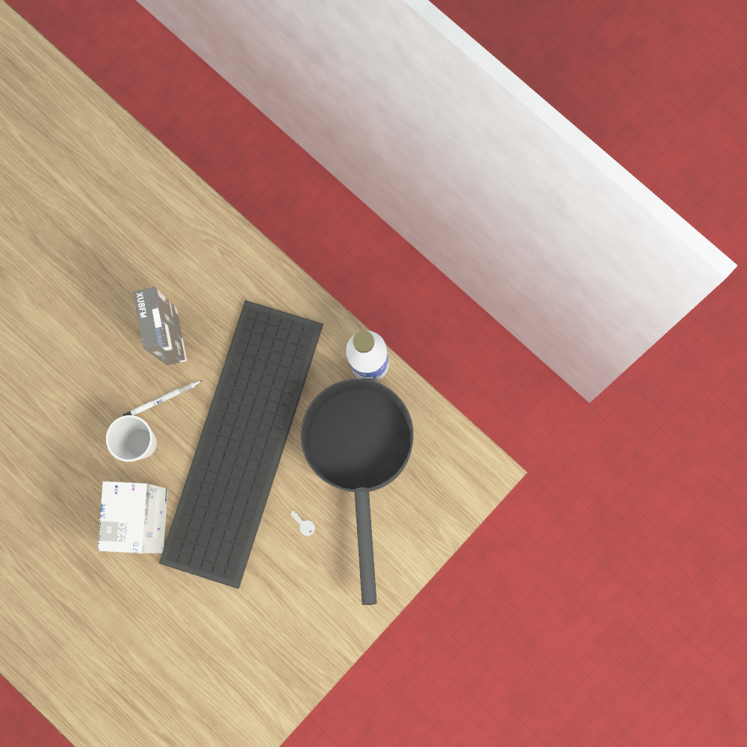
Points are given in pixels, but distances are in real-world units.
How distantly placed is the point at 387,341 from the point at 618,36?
83.6cm

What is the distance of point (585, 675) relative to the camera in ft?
9.012

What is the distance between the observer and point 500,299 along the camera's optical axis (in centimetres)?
263.0

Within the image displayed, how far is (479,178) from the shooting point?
200.6cm

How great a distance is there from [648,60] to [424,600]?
1.254 m

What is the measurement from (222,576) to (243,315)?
409mm

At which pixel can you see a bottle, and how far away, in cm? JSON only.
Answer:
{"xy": [367, 355], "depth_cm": 194.1}

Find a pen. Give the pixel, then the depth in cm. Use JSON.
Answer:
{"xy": [162, 398], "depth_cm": 212.3}

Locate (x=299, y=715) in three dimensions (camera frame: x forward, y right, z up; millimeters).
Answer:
(2059, -114, -524)

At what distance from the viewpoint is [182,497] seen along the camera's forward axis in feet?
6.876

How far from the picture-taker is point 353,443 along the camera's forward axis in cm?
210.7

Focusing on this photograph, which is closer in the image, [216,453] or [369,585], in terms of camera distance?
[369,585]

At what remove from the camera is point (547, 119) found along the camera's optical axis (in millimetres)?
1575

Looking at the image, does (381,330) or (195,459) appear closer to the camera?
(195,459)

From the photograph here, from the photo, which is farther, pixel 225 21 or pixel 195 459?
pixel 225 21

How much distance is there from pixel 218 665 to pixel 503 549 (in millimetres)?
881

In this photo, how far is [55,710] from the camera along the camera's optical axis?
2.074m

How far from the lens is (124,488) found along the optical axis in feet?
6.402

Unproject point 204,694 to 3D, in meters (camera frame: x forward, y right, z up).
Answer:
(2.068, -0.260, -0.493)
